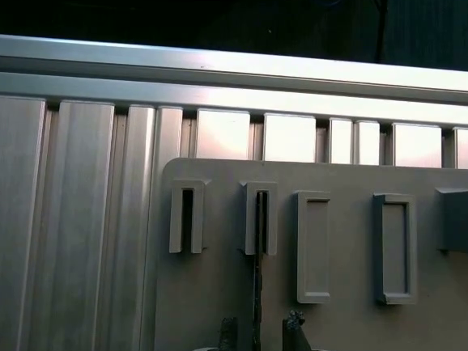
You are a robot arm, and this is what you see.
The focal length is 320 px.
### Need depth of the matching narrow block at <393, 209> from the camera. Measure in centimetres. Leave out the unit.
17.5

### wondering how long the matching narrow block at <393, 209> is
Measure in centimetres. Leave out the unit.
5.8

